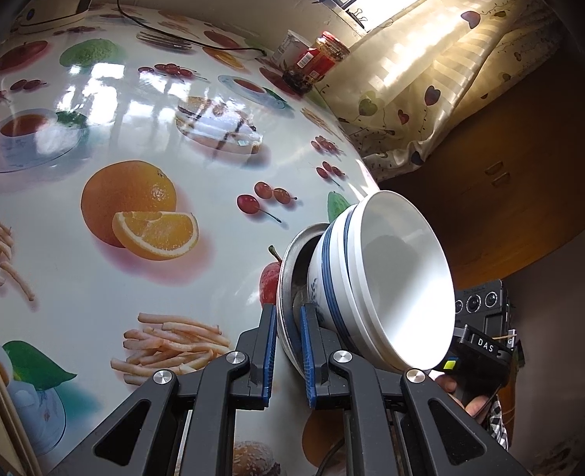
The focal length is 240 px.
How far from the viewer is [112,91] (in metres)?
0.134

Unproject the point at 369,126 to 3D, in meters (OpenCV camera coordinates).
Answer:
(0.215, -0.312, 0.585)

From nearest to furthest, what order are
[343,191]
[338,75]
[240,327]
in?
[240,327] → [343,191] → [338,75]

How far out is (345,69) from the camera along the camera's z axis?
508 millimetres

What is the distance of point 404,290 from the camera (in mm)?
162

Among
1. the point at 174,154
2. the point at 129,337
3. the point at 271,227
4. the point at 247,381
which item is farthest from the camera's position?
the point at 271,227

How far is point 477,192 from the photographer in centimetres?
76.1

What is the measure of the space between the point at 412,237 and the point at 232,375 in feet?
0.495

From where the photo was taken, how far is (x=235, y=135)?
214mm

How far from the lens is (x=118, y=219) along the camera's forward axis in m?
0.110

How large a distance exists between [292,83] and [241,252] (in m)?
0.381

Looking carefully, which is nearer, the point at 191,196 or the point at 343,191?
the point at 191,196

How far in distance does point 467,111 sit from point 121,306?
1.155m

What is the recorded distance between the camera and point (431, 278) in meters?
0.156

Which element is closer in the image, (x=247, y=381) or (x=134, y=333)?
(x=247, y=381)

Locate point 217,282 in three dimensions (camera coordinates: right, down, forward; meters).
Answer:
(-0.046, 0.027, 0.138)

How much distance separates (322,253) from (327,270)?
0.035 feet

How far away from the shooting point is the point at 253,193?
194 millimetres

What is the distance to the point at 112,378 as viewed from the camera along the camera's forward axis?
74 mm

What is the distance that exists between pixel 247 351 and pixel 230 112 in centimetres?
23.5

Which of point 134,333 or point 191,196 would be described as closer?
point 134,333

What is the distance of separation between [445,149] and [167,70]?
1.068 m

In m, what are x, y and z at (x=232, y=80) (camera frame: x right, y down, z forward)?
(-0.080, -0.217, 0.266)
